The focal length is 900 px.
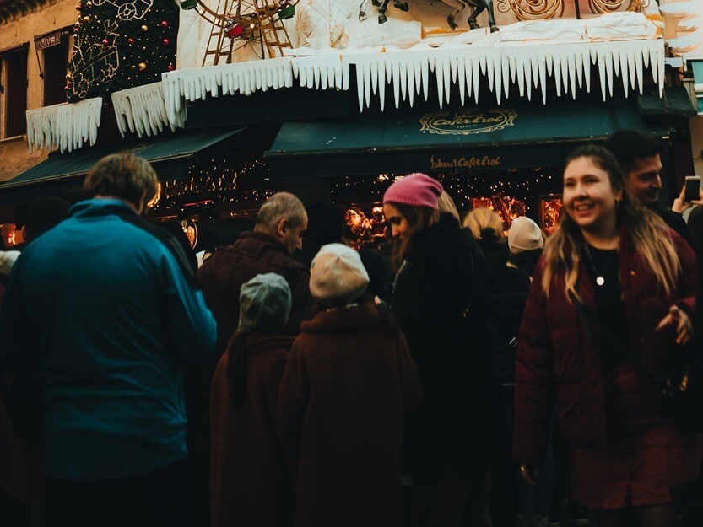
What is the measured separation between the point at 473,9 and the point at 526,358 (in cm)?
927

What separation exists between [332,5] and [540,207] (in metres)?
3.96

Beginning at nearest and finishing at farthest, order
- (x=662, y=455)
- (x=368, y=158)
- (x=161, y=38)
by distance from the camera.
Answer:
(x=662, y=455)
(x=368, y=158)
(x=161, y=38)

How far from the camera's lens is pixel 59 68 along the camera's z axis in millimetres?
17837

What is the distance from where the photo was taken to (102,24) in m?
13.8

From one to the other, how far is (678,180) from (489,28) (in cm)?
324

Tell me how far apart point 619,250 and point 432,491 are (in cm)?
167

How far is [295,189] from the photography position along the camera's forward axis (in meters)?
12.3

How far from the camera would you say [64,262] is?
10.9ft

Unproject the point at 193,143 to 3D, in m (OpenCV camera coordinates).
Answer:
(-2.06, -1.56, 11.88)

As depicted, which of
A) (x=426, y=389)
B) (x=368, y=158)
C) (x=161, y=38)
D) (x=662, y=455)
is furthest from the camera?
(x=161, y=38)

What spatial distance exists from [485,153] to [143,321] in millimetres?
7732

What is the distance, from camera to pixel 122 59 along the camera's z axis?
13476 millimetres

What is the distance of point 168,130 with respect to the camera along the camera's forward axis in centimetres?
1310

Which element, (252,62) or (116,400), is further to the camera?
(252,62)

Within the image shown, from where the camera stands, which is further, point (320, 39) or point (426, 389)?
point (320, 39)

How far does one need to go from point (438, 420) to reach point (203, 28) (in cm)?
1001

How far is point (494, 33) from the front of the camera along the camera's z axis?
37.0 ft

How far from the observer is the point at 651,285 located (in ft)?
10.1

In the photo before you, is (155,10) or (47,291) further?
(155,10)

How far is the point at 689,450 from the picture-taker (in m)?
3.05

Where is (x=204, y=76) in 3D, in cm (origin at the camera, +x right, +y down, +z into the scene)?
(-191, -244, 1183)

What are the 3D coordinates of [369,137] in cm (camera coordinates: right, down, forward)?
(22, -156, 1116)
